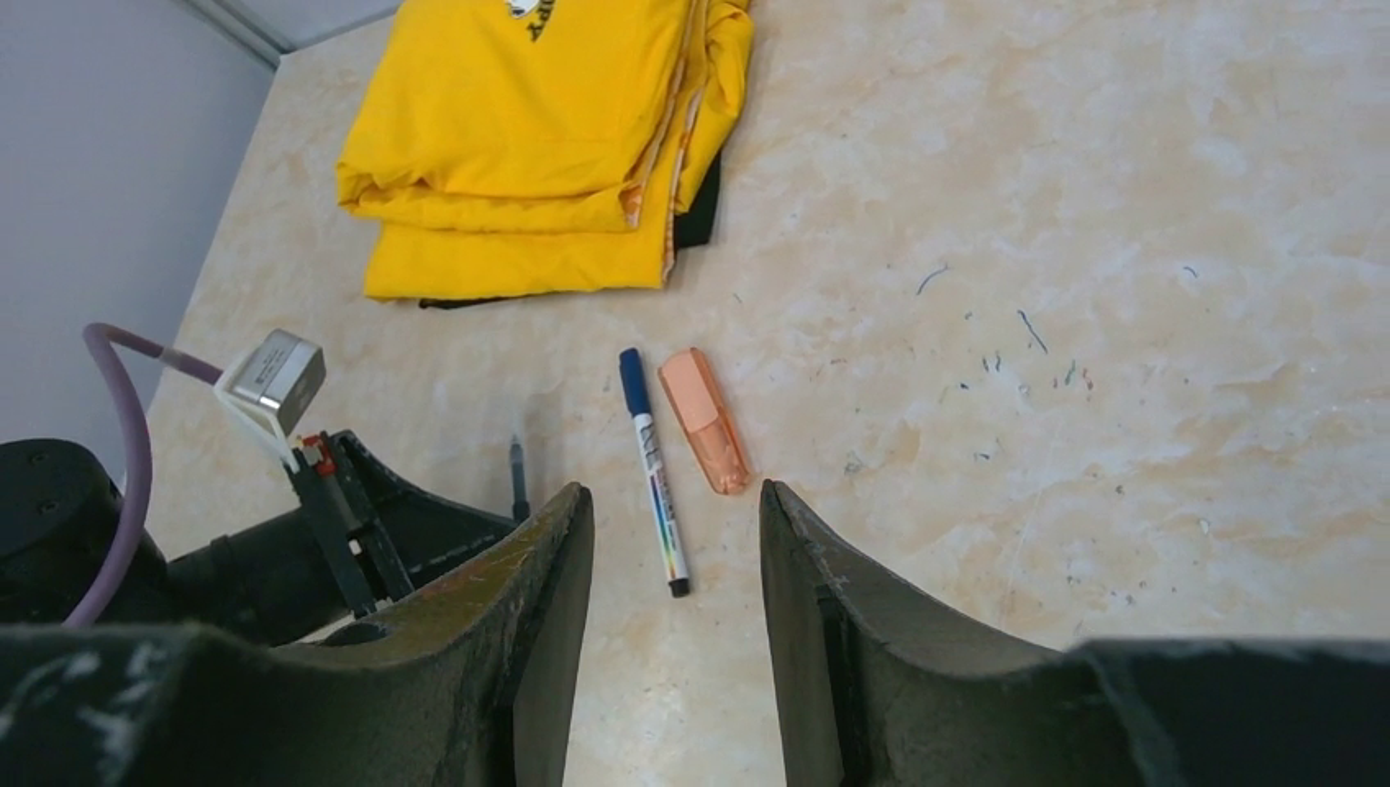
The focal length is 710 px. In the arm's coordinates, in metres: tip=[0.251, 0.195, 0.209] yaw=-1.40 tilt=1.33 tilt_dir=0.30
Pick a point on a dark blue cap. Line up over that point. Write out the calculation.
Dark blue cap: pixel (630, 361)
Spot straight below the gripper: (884, 613)
Gap right in the image: about -0.125 m
Gap up in the image: about 0.142 m
Image right, in the arm's axes = (cos(yaw), sin(yaw)) = (cos(-1.40), sin(-1.40)) = (0.170, -0.985)
Image up, in the arm's axes = (-sin(yaw), cos(yaw)) = (0.985, 0.170)
Move = gap right * image right + gap up * image up = -0.125 * (0.170, -0.985) + 0.142 * (0.985, 0.170) = (0.119, 0.147) m
New position = tip + move = (0.251, 0.195) + (0.119, 0.147) = (0.370, 0.342) m
Distance to move = sqrt(0.119^2 + 0.147^2) = 0.189 m
Lined up before the move (within 0.02 m)? 0.189 >= 0.02, so no
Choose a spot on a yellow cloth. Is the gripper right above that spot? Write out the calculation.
Yellow cloth: pixel (523, 171)
Spot straight below the gripper: (884, 613)
Gap right in the image: about -0.189 m
Gap up in the image: about 0.278 m
Image right, in the arm's axes = (cos(yaw), sin(yaw)) = (cos(-1.40), sin(-1.40)) = (0.170, -0.985)
Image up, in the arm's axes = (-sin(yaw), cos(yaw)) = (0.985, 0.170)
Move = gap right * image right + gap up * image up = -0.189 * (0.170, -0.985) + 0.278 * (0.985, 0.170) = (0.242, 0.233) m
New position = tip + move = (0.251, 0.195) + (0.242, 0.233) = (0.493, 0.428) m
Distance to move = sqrt(0.242^2 + 0.233^2) = 0.336 m
Lined up (within 0.02 m)? 0.336 >= 0.02, so no
